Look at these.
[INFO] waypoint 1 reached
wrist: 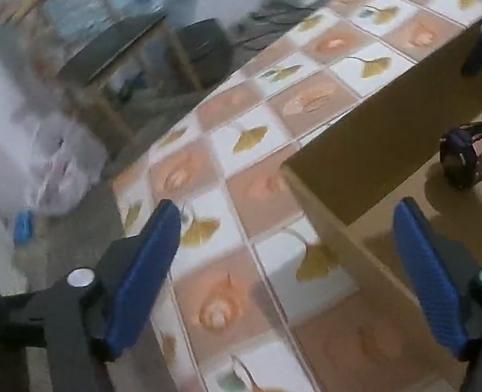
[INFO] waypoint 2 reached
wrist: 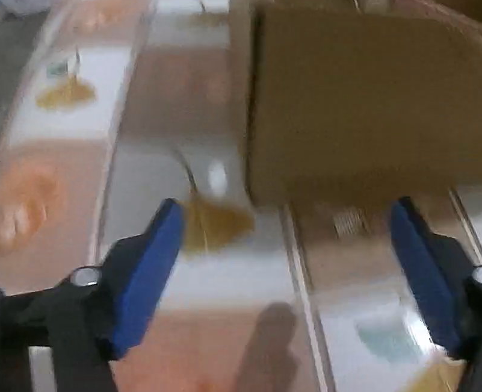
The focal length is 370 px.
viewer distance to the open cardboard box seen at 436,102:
145 mm
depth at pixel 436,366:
137 mm
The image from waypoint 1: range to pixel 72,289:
84 mm
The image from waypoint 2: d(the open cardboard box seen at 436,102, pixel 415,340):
109 mm
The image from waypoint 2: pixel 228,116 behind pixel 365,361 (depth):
81 mm
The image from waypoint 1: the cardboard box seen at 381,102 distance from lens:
269 mm
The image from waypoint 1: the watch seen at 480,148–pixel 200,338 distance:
292 mm
